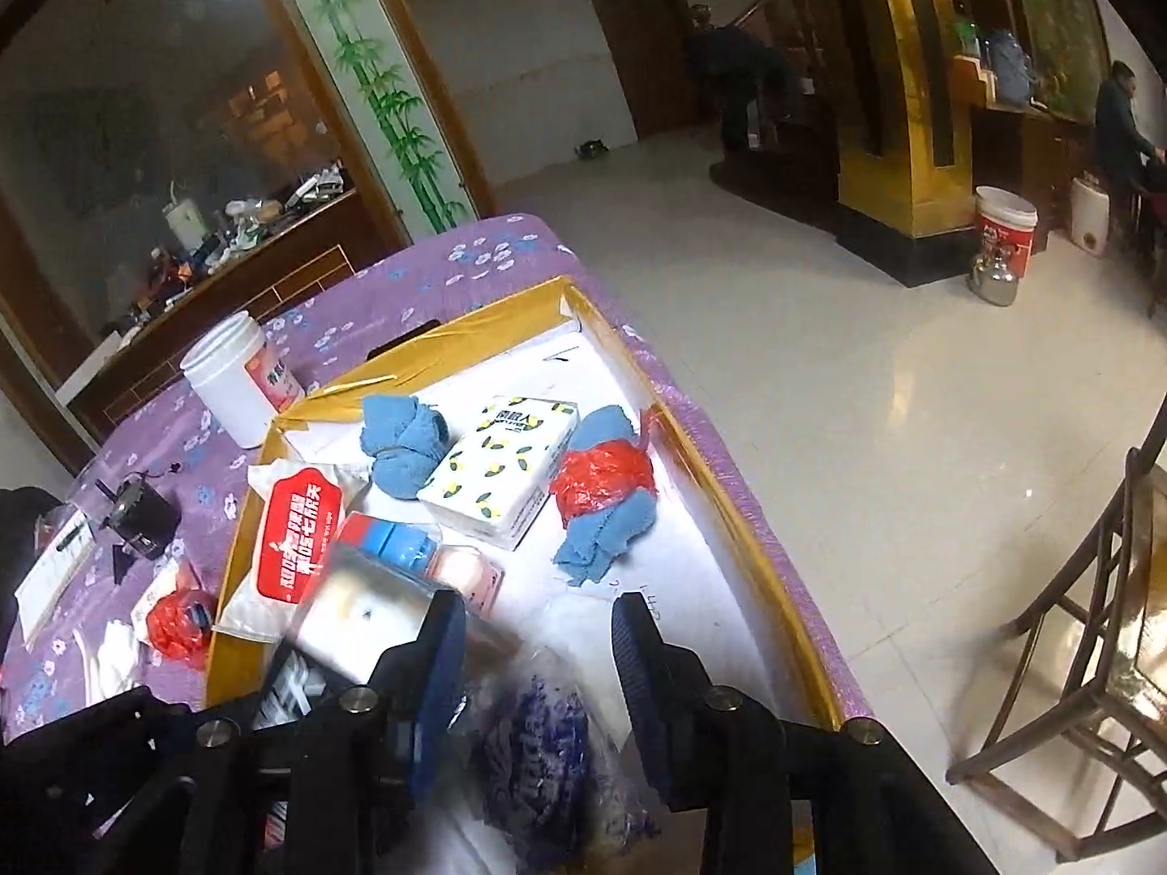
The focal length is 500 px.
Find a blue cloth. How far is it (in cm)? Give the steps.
Position in the image: (407, 435)
Edges: (400, 499), (406, 397)
Apparent size = sqrt((406 - 400)**2 + (499 - 397)**2) = 102 px
Actual size ~ 5.5 cm
Depth = focal length * actual size / apparent size = 500 * 5.5 / 102 = 27.0 cm
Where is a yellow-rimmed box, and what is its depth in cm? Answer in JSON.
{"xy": [556, 304], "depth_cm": 31.0}
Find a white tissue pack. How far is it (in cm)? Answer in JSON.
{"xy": [488, 486], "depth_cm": 22.1}
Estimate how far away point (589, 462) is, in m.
0.196
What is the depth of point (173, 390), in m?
0.677
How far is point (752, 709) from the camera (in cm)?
7.3
